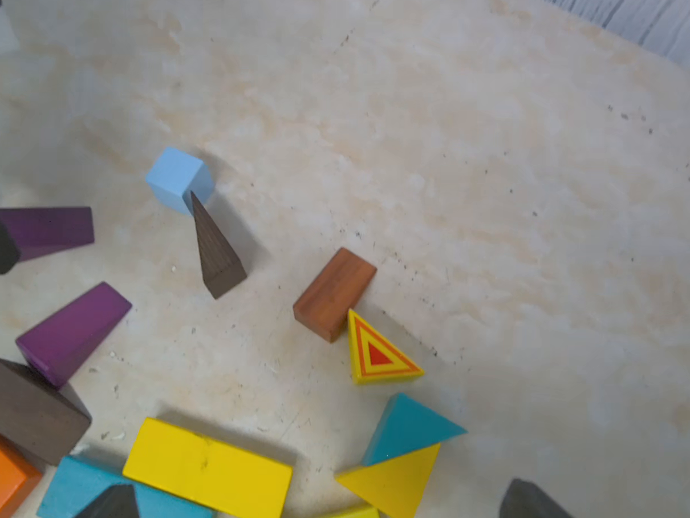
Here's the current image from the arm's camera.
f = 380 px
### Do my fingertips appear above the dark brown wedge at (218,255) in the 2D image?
Nope.

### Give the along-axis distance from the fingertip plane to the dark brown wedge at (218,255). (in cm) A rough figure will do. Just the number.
15

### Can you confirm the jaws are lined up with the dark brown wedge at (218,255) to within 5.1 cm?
Nope.

